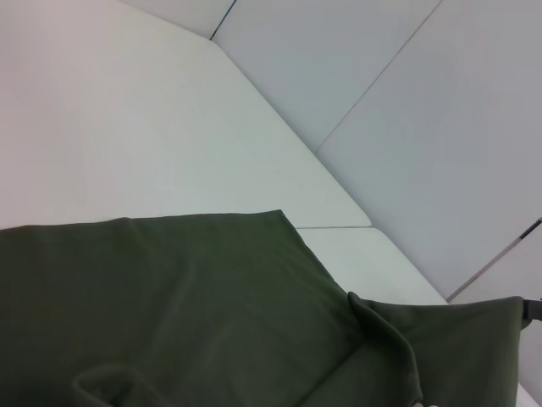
Between the surface at (385, 374) and the surface at (190, 370), what's the distance (cm)? Roughly is fine.
Answer:
23 centimeters
Camera distance of the surface at (190, 370) (cm)? Roughly is fine.
Answer:
40 centimeters
What distance is there between the surface at (426, 373) and the surface at (431, 324) (cm)? Roughly is fine.
Answer:
6 centimeters
Out of the surface at (229, 347) and the surface at (385, 374), which one is the farther away?
Answer:
The surface at (385, 374)
